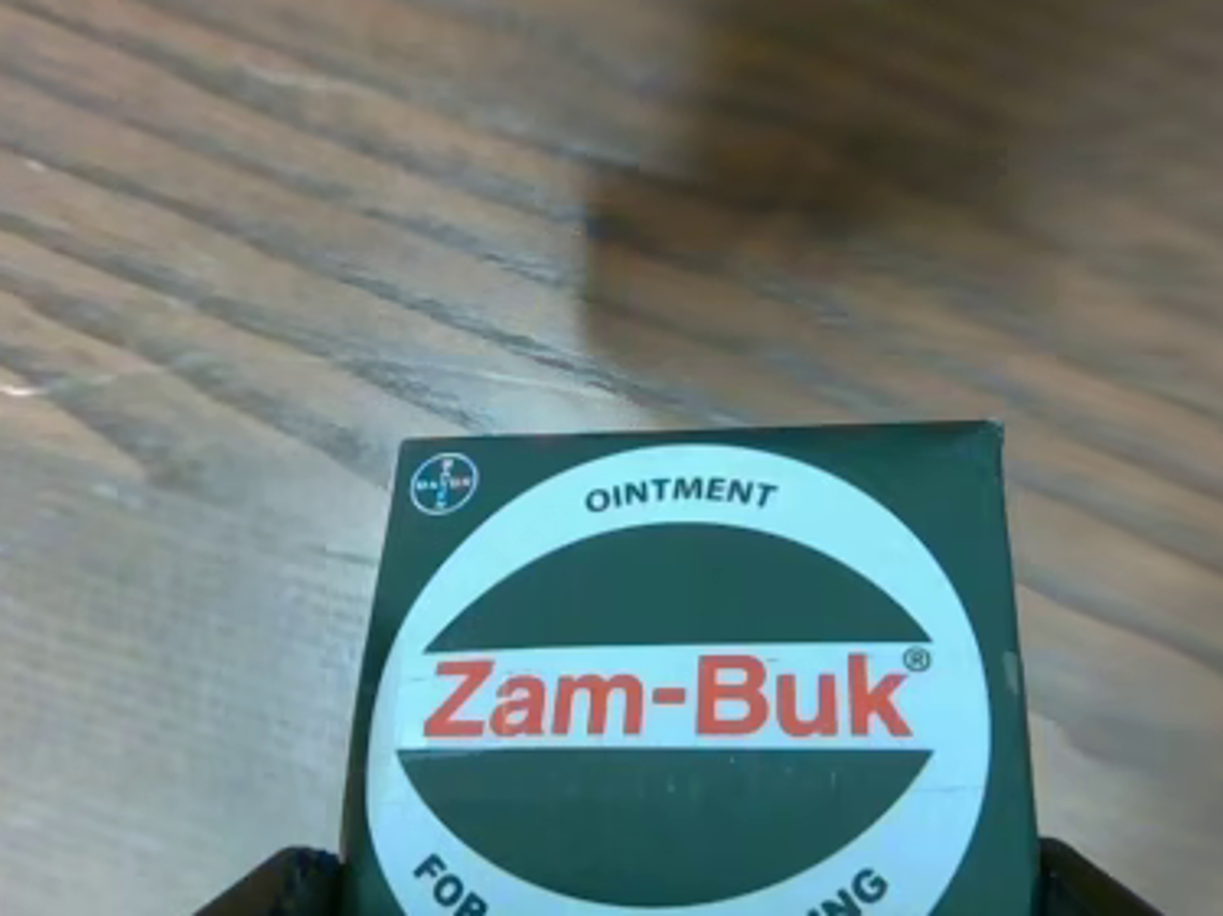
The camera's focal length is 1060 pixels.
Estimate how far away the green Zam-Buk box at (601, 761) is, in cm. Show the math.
True span ≈ 5.5 cm
Opposite edges: (353, 761), (1025, 761)
Apparent span = 1025 - 353 = 672 px
Depth = focal length · true span / apparent span = 1060 · 5.5 / 672 = 8.7 cm
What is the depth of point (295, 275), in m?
0.164
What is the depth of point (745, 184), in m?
0.152
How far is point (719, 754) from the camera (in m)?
0.086
